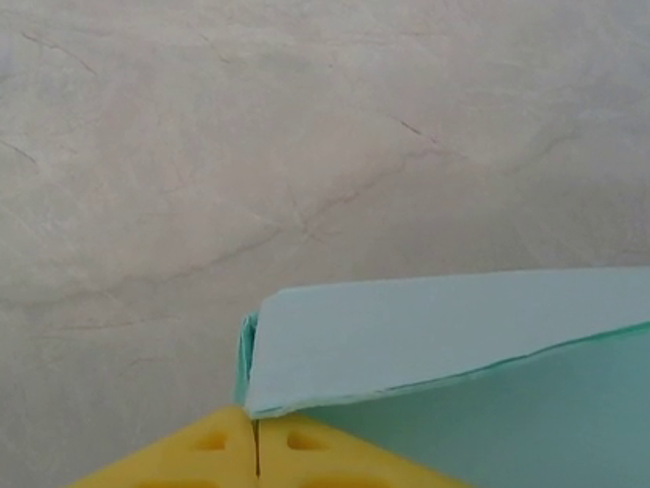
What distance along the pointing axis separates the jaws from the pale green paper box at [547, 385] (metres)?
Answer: 0.030 metres
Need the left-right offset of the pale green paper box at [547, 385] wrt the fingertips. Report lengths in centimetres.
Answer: 6.0 centimetres to the right
